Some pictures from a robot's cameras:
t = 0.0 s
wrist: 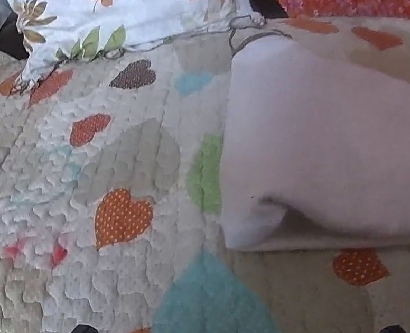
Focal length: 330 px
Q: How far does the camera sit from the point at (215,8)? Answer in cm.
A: 51.8 cm
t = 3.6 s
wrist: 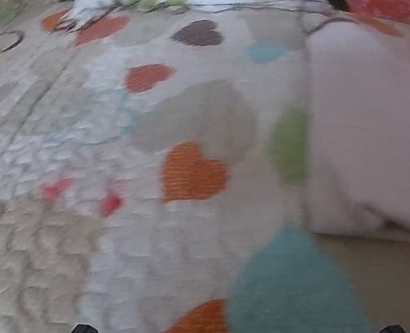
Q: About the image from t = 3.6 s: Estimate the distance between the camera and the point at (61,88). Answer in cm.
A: 36.3 cm
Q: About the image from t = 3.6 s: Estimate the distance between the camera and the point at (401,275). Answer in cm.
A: 17.9 cm
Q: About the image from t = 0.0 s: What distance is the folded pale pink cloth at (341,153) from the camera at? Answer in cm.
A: 22.9 cm
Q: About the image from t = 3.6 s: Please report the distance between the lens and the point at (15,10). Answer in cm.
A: 58.9 cm
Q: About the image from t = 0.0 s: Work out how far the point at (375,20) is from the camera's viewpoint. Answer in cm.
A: 53.4 cm
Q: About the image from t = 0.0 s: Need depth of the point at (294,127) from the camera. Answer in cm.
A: 25.0 cm
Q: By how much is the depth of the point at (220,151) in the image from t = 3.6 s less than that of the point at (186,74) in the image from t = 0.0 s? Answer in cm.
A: 17.2 cm
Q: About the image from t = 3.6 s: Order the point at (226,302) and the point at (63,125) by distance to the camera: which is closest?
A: the point at (226,302)
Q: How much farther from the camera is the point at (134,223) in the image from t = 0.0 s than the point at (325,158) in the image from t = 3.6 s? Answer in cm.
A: 5.6 cm
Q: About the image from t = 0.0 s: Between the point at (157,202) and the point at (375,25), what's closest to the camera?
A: the point at (157,202)
